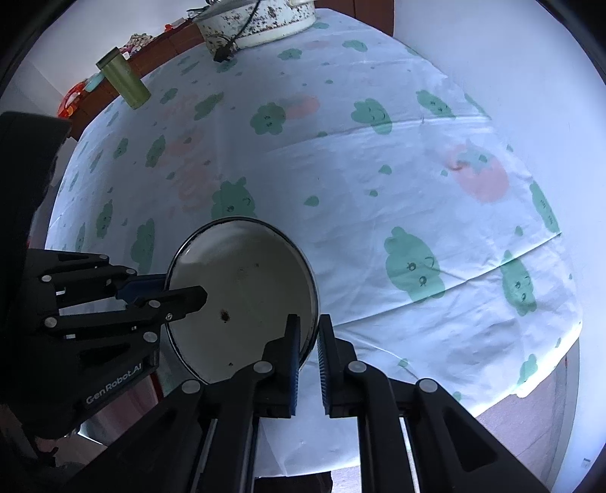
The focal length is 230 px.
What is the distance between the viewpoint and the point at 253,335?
16.3 cm

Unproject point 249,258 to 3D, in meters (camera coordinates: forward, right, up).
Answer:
(0.169, -0.041, 0.003)

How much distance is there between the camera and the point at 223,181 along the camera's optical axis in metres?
0.23

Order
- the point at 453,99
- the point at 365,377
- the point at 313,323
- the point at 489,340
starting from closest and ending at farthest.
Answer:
the point at 365,377 < the point at 313,323 < the point at 489,340 < the point at 453,99

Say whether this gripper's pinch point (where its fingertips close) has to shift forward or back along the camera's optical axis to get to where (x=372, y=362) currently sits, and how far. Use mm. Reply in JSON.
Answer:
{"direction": "forward", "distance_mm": 33}

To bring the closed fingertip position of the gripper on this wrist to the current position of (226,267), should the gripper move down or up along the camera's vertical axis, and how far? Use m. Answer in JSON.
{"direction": "up", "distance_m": 0.032}

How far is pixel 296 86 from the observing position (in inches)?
10.19

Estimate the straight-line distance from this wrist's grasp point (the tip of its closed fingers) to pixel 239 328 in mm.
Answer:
64

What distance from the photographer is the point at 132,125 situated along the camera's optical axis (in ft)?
1.08

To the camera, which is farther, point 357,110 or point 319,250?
point 357,110

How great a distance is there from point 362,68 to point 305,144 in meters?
0.19

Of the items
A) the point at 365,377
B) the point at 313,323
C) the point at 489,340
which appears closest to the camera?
the point at 365,377

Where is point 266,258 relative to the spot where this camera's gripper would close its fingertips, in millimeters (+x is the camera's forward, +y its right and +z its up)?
(36, -29, 39)

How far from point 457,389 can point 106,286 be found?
273mm

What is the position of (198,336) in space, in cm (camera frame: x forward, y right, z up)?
(15.2, -7.8, -5.5)

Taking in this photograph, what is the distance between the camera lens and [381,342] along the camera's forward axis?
0.542 feet

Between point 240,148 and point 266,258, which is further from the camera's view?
point 240,148

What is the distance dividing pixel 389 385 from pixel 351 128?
0.24m

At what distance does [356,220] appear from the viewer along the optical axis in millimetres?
194

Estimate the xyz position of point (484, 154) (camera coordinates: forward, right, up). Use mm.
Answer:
(191, 210, 125)

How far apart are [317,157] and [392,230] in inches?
4.08

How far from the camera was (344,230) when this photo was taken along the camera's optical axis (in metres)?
0.19

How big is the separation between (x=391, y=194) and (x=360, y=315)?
0.11 metres

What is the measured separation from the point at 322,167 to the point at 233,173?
0.10 m

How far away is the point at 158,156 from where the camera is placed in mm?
268

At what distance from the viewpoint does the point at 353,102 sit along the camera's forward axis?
0.23 m
